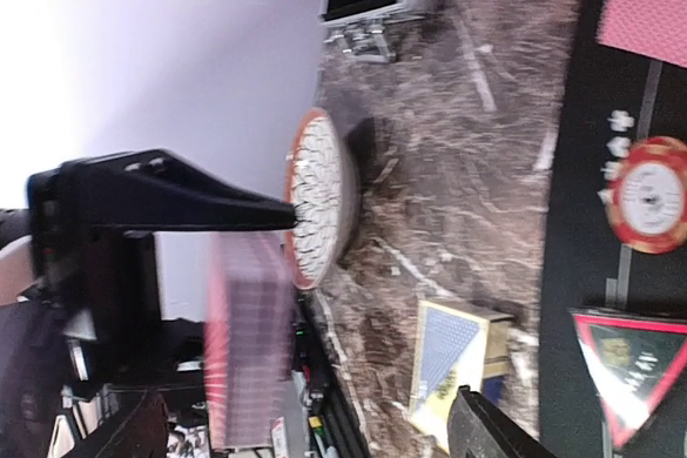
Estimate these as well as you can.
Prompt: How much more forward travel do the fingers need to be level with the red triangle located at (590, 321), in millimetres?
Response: 41 millimetres along the approach axis.

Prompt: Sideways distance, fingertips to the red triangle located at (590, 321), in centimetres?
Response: I'd say 11.8 centimetres right.

